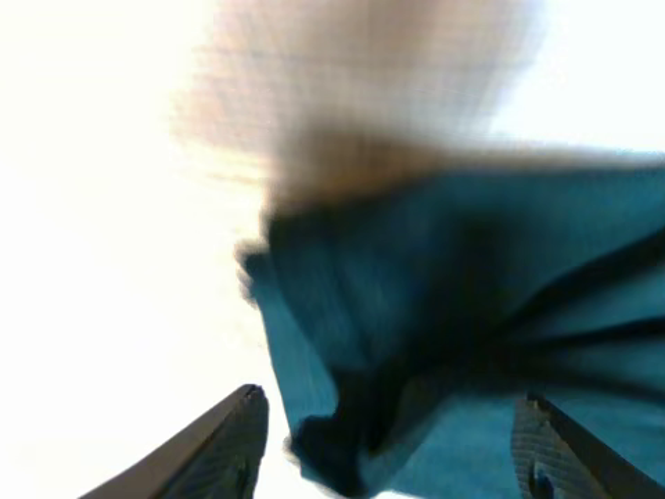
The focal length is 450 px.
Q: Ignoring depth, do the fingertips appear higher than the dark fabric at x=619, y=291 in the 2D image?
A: No.
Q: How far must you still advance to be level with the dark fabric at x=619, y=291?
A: 2.4 in in the pointing direction.
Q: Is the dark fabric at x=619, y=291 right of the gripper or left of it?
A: From what I can see, right.
